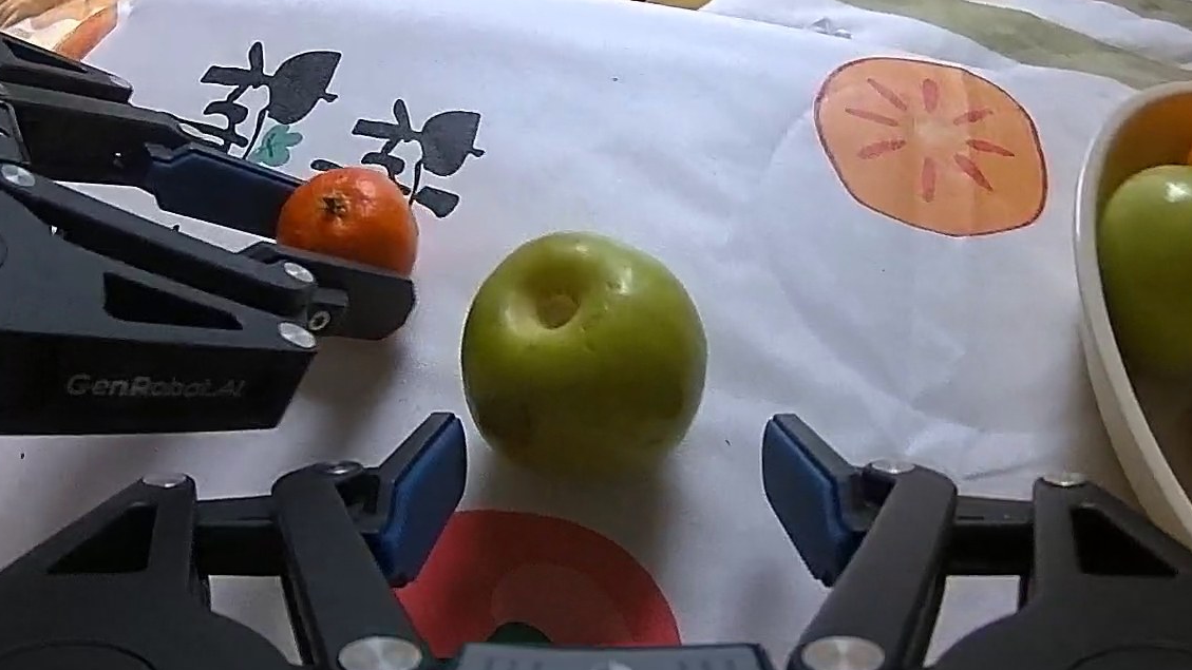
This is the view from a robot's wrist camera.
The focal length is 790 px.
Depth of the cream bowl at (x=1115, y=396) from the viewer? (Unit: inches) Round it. Depth: 6 in.
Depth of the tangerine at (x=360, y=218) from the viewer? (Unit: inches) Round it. Depth: 7 in.
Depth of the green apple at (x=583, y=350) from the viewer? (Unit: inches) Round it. Depth: 6 in.
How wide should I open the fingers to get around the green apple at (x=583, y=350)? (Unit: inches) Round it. Roughly 2 in.
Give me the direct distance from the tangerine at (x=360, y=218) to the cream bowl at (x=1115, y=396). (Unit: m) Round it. Somewhere around 0.18 m.
